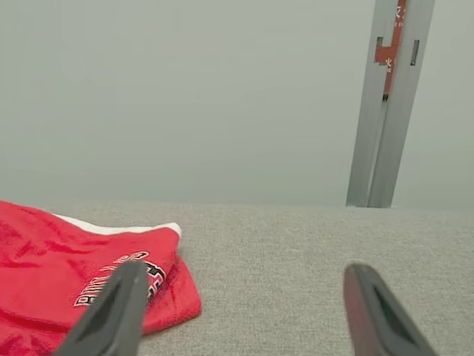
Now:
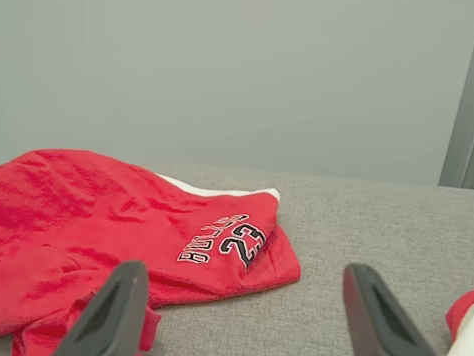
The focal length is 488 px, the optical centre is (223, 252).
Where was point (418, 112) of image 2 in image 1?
[319, 135]
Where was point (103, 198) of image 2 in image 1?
out of view
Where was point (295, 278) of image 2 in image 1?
[196, 313]
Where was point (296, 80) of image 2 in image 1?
[201, 110]
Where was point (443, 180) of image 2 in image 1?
[349, 198]
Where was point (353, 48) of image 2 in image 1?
[252, 78]
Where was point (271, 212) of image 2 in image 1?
[172, 247]
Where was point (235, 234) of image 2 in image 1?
hidden
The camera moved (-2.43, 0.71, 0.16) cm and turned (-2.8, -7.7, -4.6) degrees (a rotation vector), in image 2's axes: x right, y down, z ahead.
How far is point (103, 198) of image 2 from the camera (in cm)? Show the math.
In image 1: out of view, so can't triangulate
Estimated depth ≈ 39.1 cm
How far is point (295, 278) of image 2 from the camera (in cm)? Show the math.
In image 1: (196, 313)
Lens distortion: small
Corrected for the turn = (196, 313) rotated by (2.8, 7.7, 4.6) degrees = (258, 289)
Shift in x = 258 − 295 = -37 px
Pixels from centre = 258 − 223 = 35 px
Depth = (focal length × move right − pixels from centre × move ahead) ÷ shift = (488 × (-2.43) − 35 × 0.16) ÷ (-37) = (-1185.84 − 5.6) ÷ (-37) = -1191.44 ÷ (-37) = 32.2 cm
